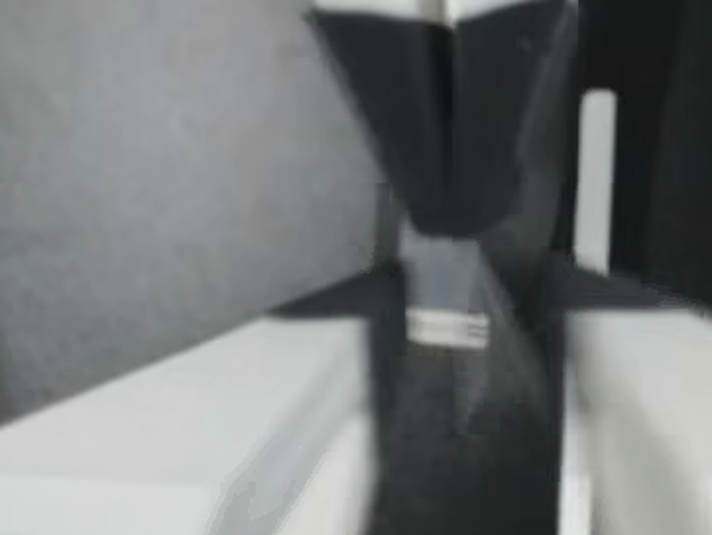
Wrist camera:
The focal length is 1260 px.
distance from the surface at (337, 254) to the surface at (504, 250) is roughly 8 cm
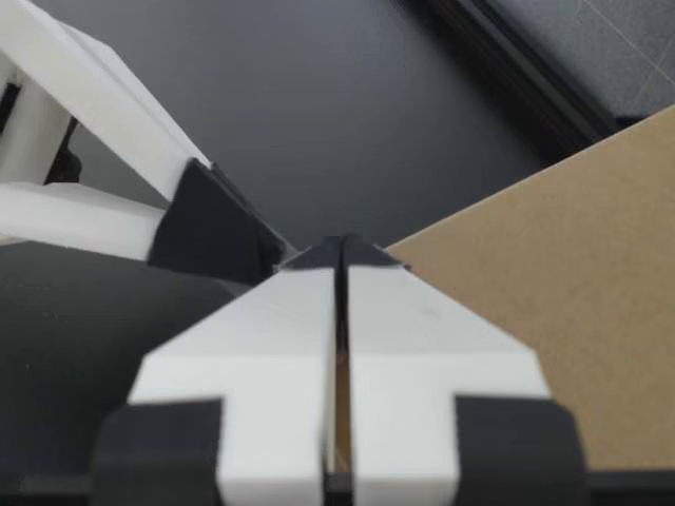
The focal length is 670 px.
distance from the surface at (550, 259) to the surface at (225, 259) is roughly 7 cm
